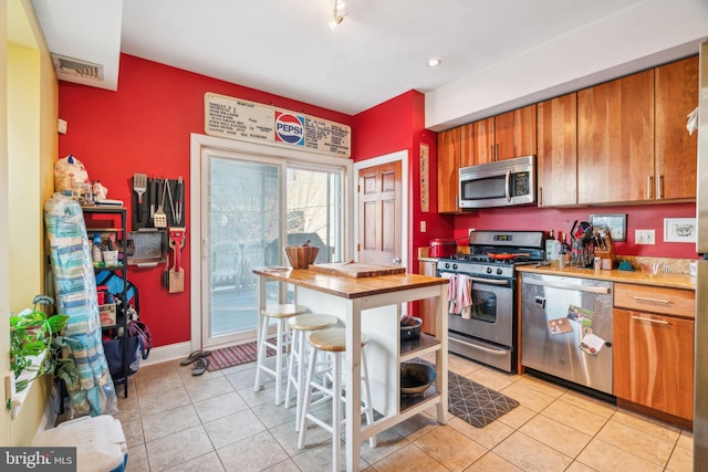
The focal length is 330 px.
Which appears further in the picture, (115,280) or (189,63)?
(189,63)

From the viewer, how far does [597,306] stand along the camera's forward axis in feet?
7.53

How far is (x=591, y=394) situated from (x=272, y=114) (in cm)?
383

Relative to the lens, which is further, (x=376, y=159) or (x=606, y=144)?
(x=376, y=159)

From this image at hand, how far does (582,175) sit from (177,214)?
3.53m

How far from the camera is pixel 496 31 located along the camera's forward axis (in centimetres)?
254

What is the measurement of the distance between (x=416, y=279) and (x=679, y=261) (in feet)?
6.76

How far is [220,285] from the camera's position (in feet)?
11.3

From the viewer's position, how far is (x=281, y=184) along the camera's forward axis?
3770 mm

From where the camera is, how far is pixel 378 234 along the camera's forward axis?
398 cm

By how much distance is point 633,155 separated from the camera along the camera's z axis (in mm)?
2398

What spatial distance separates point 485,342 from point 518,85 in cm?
229

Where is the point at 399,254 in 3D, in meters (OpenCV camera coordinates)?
(0.52, 0.21, 3.72)

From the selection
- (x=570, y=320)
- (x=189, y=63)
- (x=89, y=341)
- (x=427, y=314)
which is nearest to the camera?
(x=89, y=341)

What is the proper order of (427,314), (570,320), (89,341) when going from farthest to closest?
(427,314)
(570,320)
(89,341)

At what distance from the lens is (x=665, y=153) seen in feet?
7.39

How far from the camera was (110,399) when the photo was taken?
2.15 metres

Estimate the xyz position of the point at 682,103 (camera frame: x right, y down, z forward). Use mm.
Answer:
(2180, -882, 2180)

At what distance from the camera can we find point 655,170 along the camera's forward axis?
2.30 meters

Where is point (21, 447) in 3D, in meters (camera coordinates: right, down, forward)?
(-1.40, 0.89, 1.38)

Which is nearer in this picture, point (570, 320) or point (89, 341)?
point (89, 341)

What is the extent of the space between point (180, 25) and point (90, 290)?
78.8 inches

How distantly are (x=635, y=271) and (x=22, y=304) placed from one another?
4179mm
